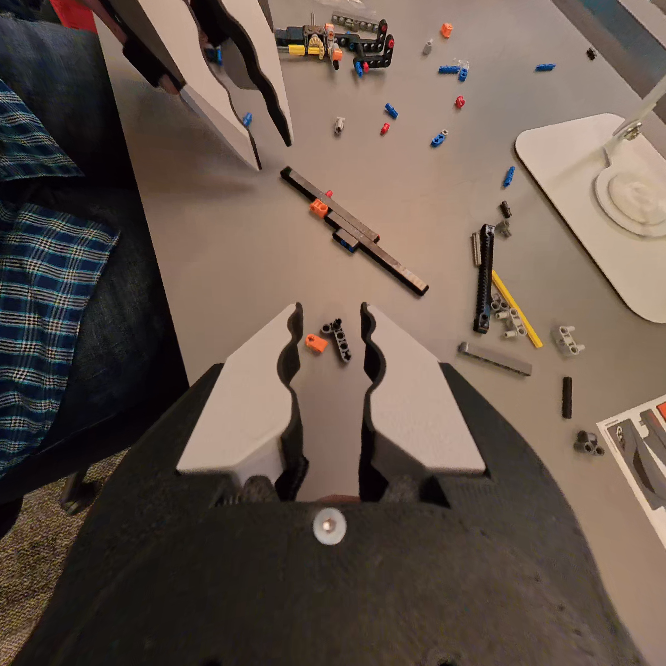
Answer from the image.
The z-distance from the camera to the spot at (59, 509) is 28 inches.
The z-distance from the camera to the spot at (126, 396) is 9 inches.
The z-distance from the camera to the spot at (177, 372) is 10 inches.
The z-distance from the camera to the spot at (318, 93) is 11 inches.
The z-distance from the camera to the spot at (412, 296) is 9 inches.
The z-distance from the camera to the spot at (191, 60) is 7 inches.
